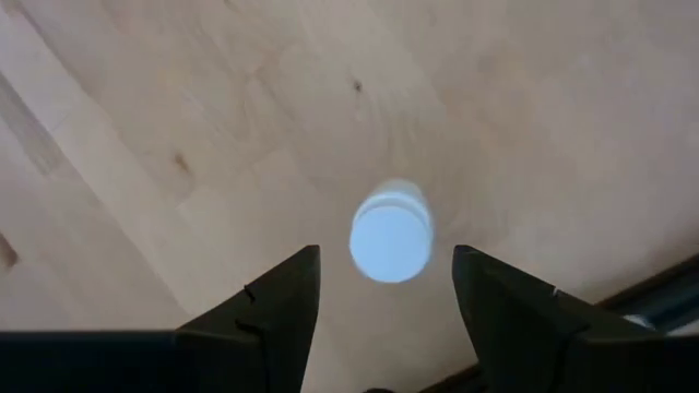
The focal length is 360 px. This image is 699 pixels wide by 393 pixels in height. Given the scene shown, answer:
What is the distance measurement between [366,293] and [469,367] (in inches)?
3.49

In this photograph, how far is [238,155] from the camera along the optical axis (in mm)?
244

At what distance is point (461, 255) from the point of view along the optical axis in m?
0.100

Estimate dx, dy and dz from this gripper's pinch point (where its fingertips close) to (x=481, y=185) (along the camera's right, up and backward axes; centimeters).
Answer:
(7.1, 2.7, -11.3)

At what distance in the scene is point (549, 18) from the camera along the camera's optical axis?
0.644ft

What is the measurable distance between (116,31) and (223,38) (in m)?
0.078

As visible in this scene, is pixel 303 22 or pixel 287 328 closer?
pixel 287 328

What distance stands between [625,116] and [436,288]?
153 millimetres

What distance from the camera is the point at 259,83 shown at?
23.1 cm

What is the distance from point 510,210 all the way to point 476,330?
0.152m

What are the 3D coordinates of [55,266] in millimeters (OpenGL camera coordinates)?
(-246, -57, -291)

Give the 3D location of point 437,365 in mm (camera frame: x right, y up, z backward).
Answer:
(62, -119, -251)

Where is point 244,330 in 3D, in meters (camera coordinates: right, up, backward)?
(-0.018, -0.022, -0.058)

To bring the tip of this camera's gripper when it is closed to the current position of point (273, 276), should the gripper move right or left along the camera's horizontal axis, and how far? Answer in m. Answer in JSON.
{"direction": "left", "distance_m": 0.028}

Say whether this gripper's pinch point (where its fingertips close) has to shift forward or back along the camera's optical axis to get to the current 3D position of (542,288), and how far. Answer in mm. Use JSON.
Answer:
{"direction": "back", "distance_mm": 35}

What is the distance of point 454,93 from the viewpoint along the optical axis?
21.4 centimetres

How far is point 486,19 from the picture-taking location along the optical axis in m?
0.202

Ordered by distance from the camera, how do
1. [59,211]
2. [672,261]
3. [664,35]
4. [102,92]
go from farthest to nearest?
[59,211]
[102,92]
[672,261]
[664,35]

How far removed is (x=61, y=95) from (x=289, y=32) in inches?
7.02

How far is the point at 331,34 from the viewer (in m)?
0.217

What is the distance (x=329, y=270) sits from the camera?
25.1 cm

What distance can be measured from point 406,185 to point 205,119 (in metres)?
0.144

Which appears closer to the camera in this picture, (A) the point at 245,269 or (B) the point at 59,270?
(A) the point at 245,269

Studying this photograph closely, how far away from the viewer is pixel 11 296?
305 millimetres

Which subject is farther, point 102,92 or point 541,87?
point 102,92

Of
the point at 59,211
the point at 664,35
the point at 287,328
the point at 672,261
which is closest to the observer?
the point at 287,328

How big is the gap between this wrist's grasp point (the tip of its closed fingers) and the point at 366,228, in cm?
2.8
